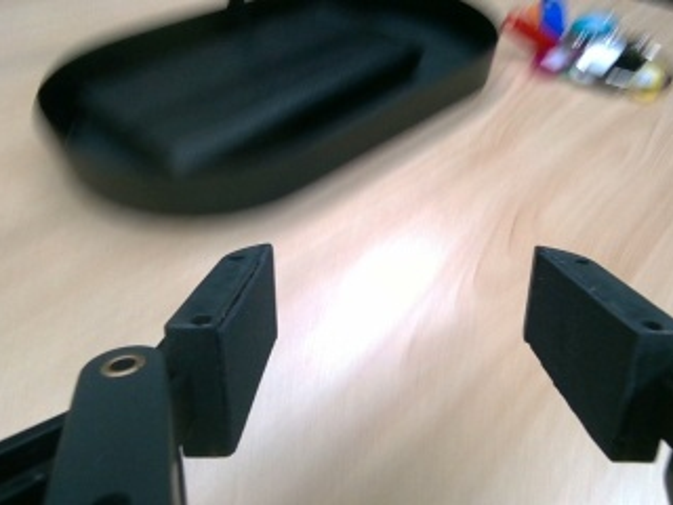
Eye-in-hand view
Prompt: camera-to-surface at (339, 167) minus camera-to-surface at (211, 474)?
Response: 3.8 inches

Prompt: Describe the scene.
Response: Two dark gripper fingers are held open above a light wood-grain surface with a bright glare on it. A black tray with rounded ends sits beyond them, with a dark blocky object inside. A blurry cluster of small, colourful items lies at the top right.

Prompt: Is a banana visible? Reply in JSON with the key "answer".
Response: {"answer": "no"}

Prompt: Ranking the surface at (28, 331) and the black oval tray located at (270, 95) by distance from the camera, which comes out farther?
Response: The black oval tray located at (270, 95)

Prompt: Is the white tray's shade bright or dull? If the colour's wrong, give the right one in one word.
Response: Black

